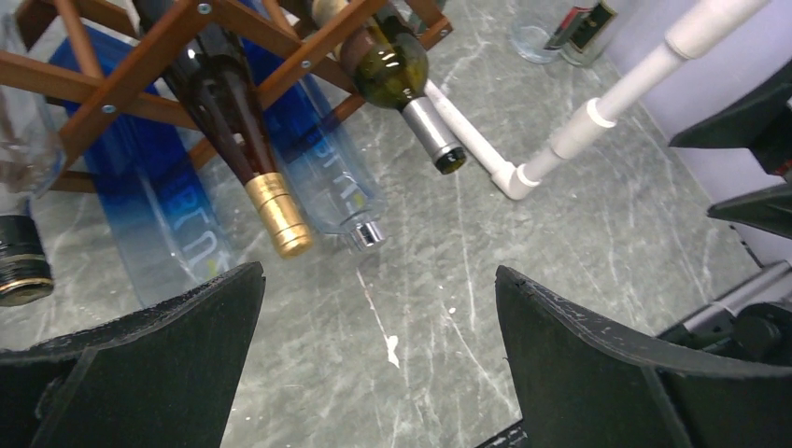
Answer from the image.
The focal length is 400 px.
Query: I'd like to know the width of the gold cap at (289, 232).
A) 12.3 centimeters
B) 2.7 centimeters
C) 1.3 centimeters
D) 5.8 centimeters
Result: B)
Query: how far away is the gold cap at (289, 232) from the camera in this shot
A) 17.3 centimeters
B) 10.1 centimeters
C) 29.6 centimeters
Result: C)
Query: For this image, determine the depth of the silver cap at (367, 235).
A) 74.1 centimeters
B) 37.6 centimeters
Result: B)
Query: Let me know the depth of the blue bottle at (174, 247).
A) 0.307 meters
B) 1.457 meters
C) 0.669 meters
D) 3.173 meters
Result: A)
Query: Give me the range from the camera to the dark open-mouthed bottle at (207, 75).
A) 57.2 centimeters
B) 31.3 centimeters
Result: B)
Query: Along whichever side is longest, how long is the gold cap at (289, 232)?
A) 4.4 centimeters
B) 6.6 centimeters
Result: B)
